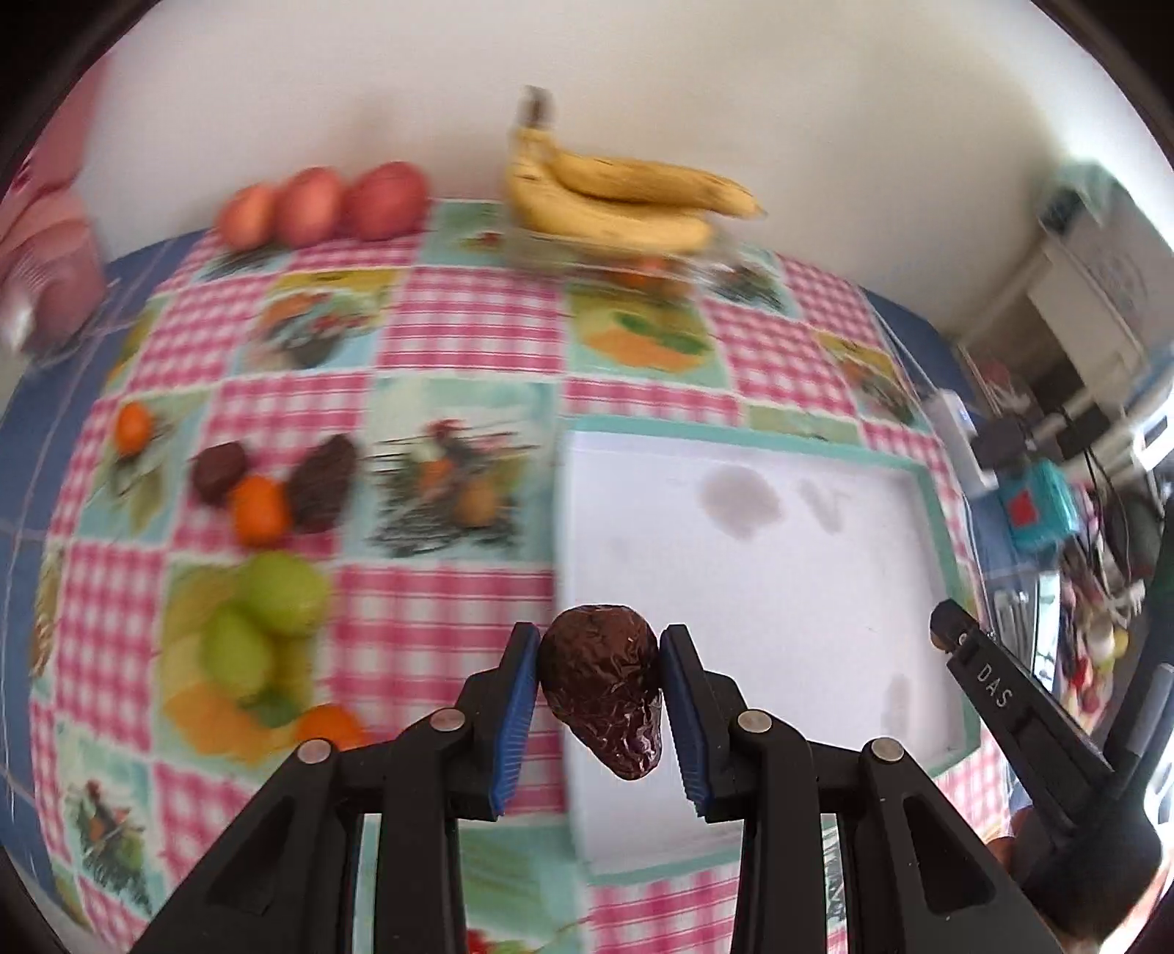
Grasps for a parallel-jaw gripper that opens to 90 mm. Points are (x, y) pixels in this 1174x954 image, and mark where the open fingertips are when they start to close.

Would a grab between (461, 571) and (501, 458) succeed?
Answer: Yes

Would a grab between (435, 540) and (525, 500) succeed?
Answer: Yes

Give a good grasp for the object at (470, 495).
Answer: [[439, 516], [519, 509]]

